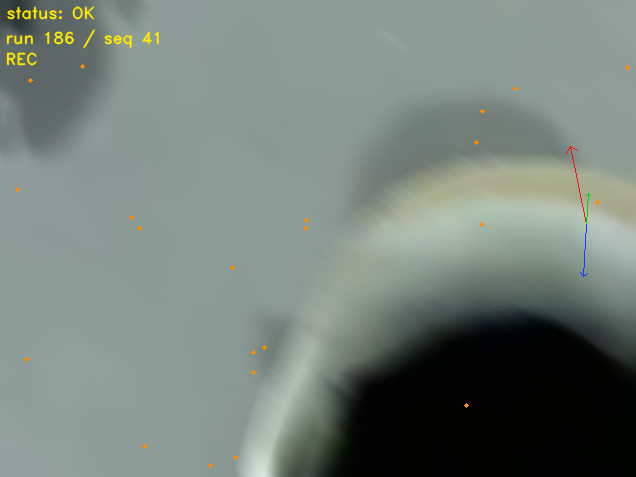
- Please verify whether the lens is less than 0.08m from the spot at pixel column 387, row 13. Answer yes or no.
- No
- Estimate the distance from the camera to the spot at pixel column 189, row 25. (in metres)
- 0.200m
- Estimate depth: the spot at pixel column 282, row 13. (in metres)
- 0.185m
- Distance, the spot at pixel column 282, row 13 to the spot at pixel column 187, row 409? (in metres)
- 0.148m
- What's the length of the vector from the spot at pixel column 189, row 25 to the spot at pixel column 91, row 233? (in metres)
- 0.093m
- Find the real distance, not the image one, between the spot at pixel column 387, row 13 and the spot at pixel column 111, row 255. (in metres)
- 0.141m
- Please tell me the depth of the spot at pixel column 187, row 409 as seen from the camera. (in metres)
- 0.177m
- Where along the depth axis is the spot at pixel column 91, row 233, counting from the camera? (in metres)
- 0.201m
